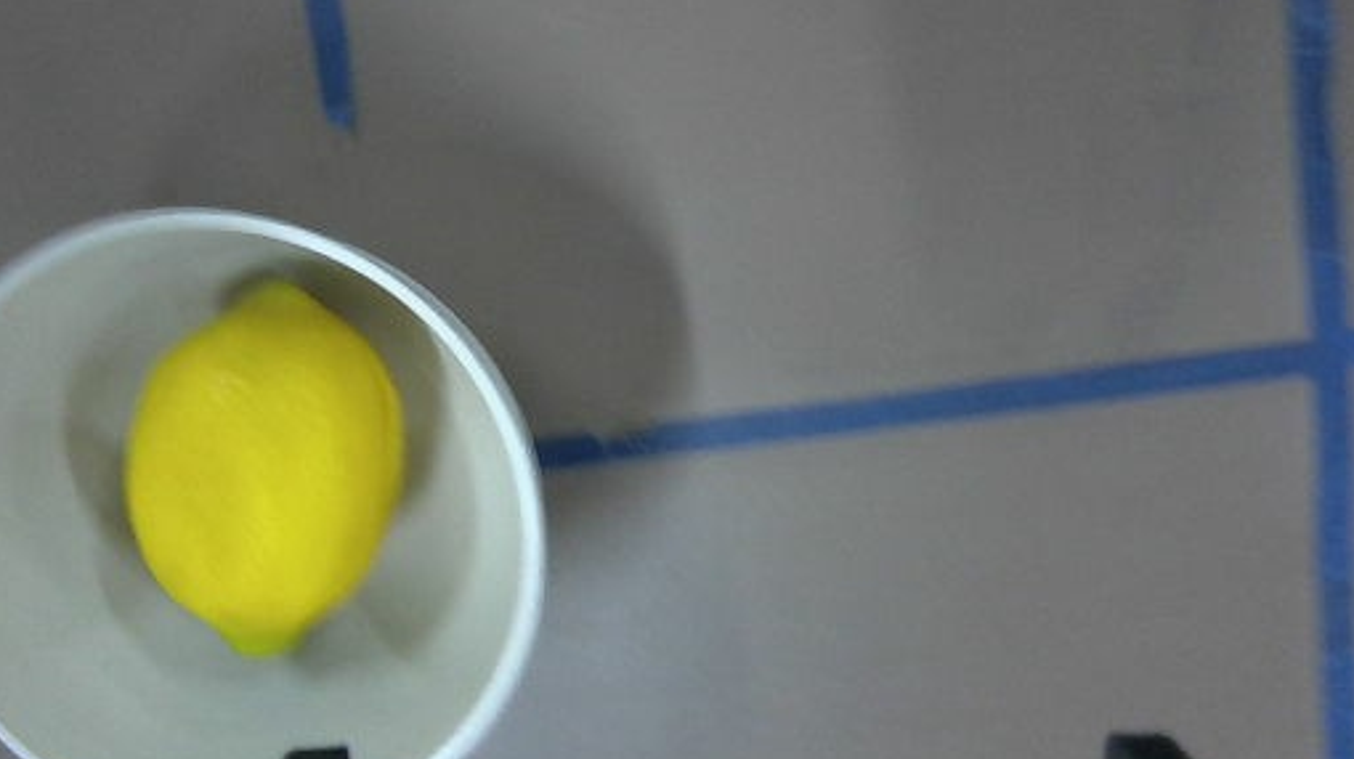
The lemon width? Reply in plain English.
=> To fit around the lemon, the fingers should spread 7.9cm.
Tell me the distance from the viewpoint to the lemon. Reply in plain English.
=> From the lens, the lemon is about 30.6cm away.
What's the z-distance of the bowl from the camera? Reply in plain English.
=> The depth of the bowl is 32.3cm.
